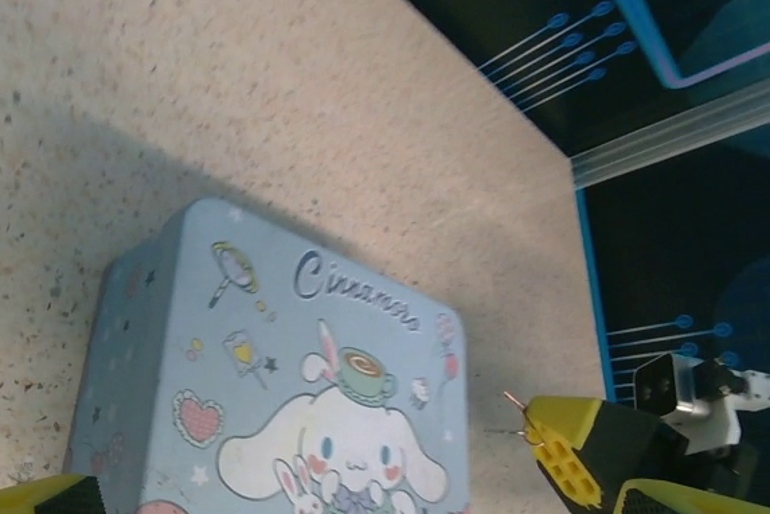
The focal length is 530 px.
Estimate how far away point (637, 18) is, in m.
0.556
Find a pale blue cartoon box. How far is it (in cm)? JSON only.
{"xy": [269, 431], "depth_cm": 18.4}
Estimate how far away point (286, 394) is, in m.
0.193
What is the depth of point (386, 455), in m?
0.225
